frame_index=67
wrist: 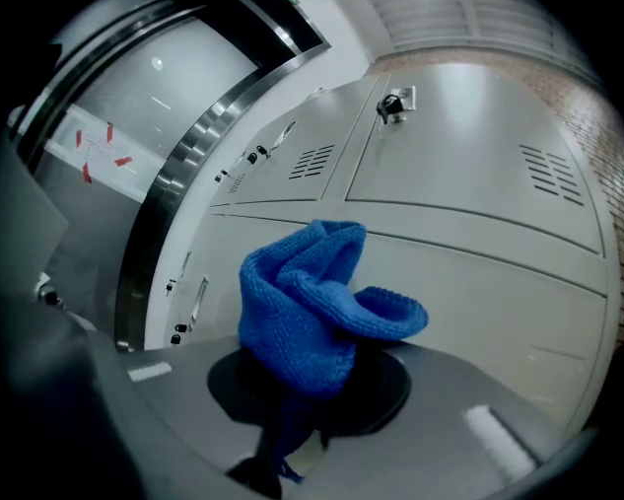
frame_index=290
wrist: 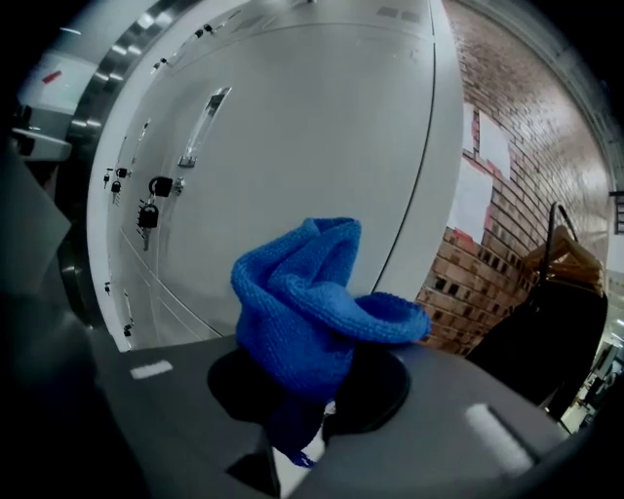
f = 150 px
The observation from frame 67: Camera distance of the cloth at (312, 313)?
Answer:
62 mm
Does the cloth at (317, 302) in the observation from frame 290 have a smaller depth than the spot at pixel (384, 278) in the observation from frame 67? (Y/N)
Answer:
Y
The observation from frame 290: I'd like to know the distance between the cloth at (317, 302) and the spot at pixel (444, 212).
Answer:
105 mm
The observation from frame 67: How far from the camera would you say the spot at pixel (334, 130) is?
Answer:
211 mm
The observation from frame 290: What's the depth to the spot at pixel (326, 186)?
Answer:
97 mm
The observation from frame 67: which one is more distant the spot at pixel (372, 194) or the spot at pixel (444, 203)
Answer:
the spot at pixel (372, 194)
